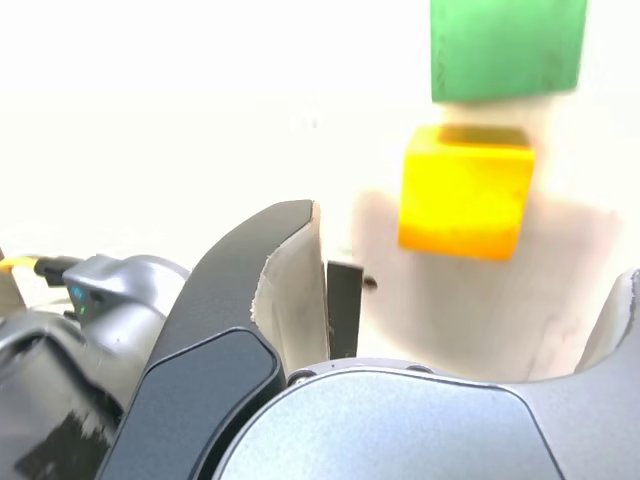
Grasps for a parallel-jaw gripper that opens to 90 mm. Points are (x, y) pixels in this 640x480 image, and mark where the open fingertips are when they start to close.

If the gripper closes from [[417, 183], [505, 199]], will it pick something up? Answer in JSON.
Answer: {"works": false, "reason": "too_narrow"}

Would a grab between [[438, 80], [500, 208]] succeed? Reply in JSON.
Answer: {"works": false, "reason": "finger_hits_object"}

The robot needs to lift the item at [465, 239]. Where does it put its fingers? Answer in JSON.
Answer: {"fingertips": [[386, 170], [547, 185]]}

